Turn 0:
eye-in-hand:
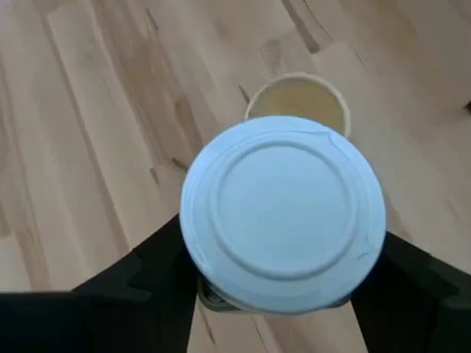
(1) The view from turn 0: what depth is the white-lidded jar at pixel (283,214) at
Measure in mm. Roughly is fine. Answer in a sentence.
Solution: The white-lidded jar at pixel (283,214) sits 70 mm from the camera.
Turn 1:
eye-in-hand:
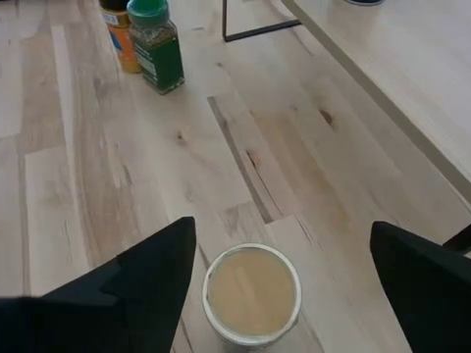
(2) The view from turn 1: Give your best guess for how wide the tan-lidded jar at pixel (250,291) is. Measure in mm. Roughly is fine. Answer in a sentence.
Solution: To fit around the tan-lidded jar at pixel (250,291), the fingers should spread 58 mm.
